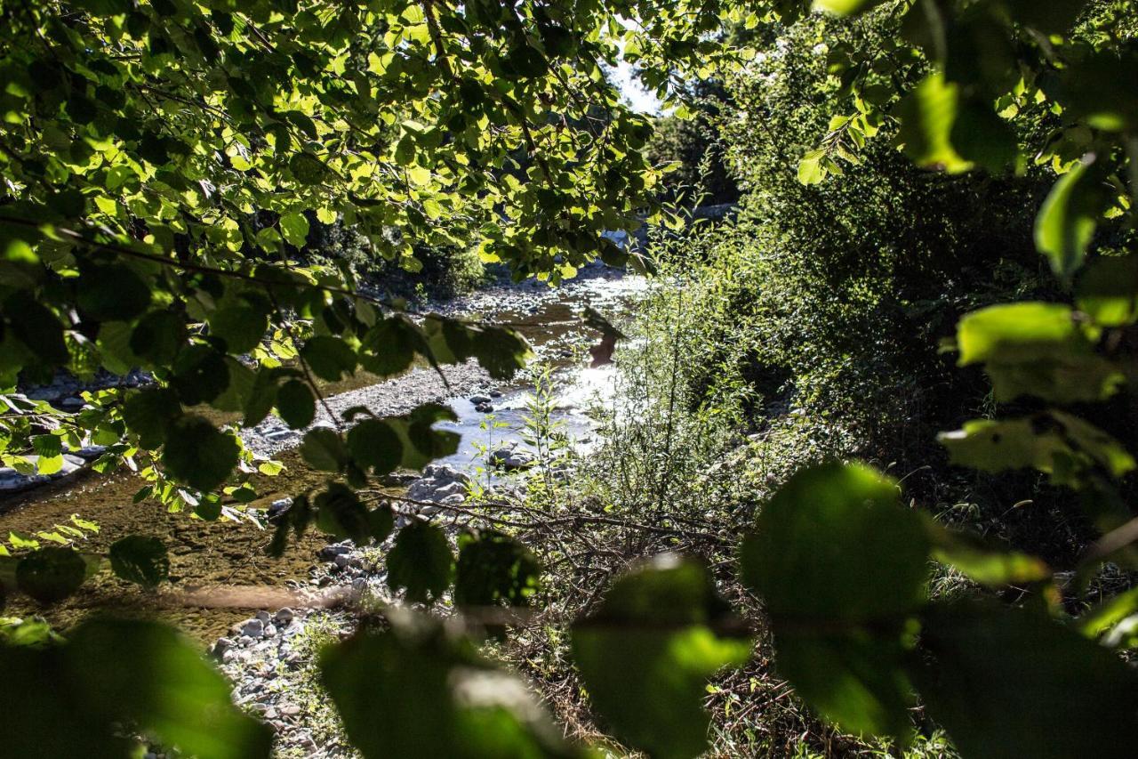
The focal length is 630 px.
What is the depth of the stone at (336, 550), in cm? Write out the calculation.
Edge pixels: (319, 557), (350, 544)
Actual size ≈ 30.1 cm
Size in pixels = √((350 - 319)² + (557 - 544)²) = 34 px
Depth = focal length × actual size / size in pixels = 630 × 30.1 / 34 = 557.7 cm
